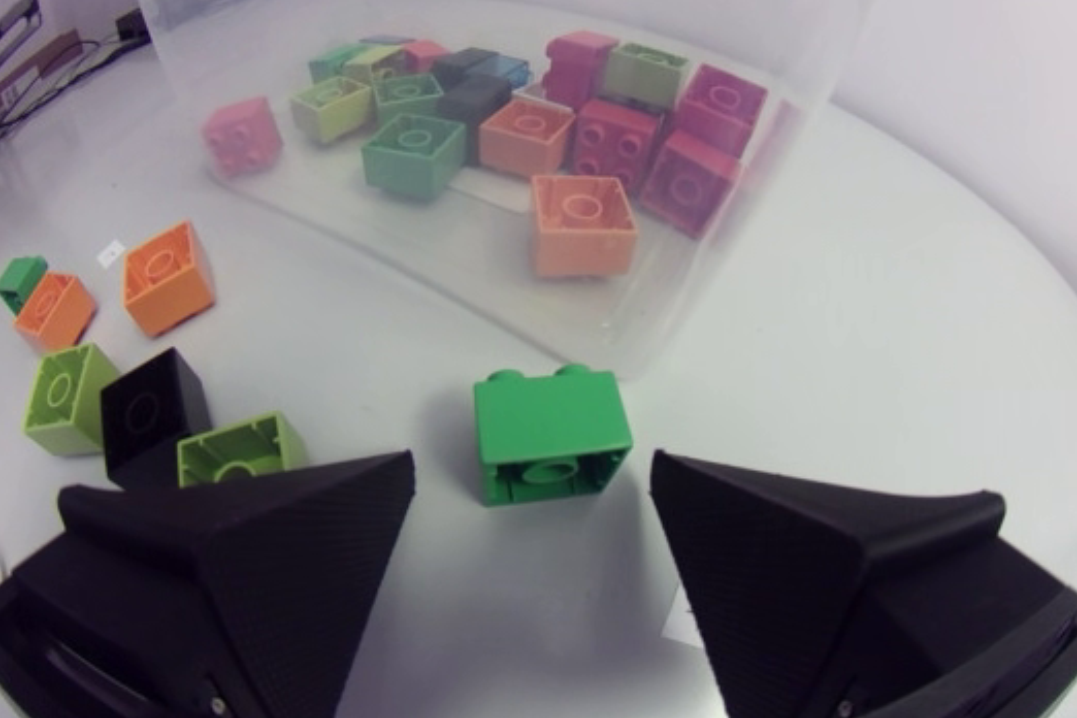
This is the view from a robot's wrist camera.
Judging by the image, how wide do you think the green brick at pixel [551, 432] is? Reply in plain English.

The estimated width of the green brick at pixel [551, 432] is 31 millimetres.

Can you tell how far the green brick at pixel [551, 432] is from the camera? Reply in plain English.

The distance between the lens and the green brick at pixel [551, 432] is 94 millimetres.

